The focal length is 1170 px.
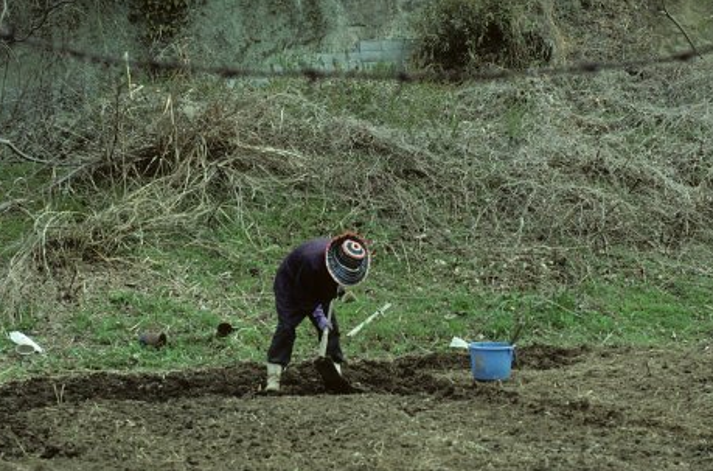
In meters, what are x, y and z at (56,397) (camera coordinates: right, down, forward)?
(-2.30, 1.24, 8.97)

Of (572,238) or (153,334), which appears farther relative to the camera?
(572,238)

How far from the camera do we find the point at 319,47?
62.5 feet

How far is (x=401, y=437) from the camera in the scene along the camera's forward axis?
707cm

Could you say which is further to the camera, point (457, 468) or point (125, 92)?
point (125, 92)

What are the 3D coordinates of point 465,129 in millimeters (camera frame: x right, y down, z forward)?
(1486, -1441, 15980)

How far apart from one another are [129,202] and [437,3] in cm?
717

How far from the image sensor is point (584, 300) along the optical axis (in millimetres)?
12499

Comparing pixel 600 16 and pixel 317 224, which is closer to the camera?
pixel 317 224

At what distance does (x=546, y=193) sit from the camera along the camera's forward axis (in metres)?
14.5

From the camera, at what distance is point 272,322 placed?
462 inches

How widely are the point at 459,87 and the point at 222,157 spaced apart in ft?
14.7

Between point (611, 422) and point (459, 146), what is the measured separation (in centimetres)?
839

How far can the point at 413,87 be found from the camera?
57.2 feet

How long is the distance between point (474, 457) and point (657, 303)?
6.49m

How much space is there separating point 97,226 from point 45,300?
1373mm

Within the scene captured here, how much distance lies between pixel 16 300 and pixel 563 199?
6605mm

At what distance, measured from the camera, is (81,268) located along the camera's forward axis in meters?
12.7

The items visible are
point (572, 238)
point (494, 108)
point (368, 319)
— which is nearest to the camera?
point (368, 319)

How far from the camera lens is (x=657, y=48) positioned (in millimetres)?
19424

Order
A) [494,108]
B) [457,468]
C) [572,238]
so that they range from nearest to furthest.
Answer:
1. [457,468]
2. [572,238]
3. [494,108]

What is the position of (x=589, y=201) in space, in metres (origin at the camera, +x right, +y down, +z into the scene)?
(2.85, -0.42, 14.27)

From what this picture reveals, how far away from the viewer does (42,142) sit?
1552cm
